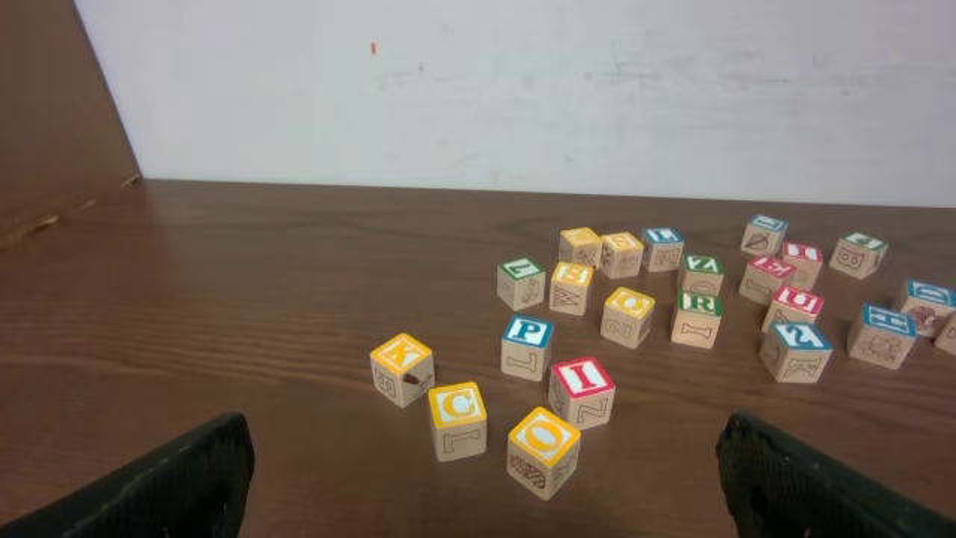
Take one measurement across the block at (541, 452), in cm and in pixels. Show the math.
True size ≈ 4.1 cm
Endpoints: (520, 482), (564, 421)
Size in the image = √((564 - 520)² + (482 - 421)²) = 75 px
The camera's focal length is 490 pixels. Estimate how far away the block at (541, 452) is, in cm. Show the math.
Distance from the camera = focal length · true size / size in the image = 490 · 4.1 / 75 = 26.8 cm
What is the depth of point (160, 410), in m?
0.31
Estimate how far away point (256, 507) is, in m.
0.26
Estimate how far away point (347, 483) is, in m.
0.27
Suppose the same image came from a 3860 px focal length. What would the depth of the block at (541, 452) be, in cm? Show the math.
Distance from the camera = focal length · true size / size in the image = 3860 · 4.1 / 75 = 211.0 cm
